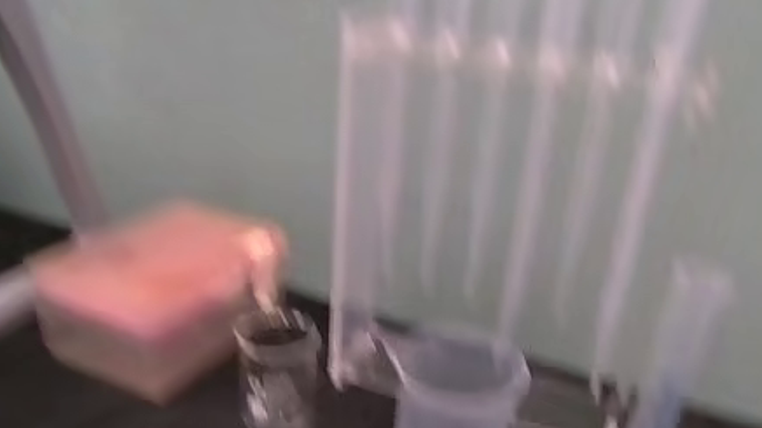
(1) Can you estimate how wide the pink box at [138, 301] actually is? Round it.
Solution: Just about 14 centimeters.
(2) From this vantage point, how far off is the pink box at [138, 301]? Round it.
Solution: Approximately 33 centimeters.
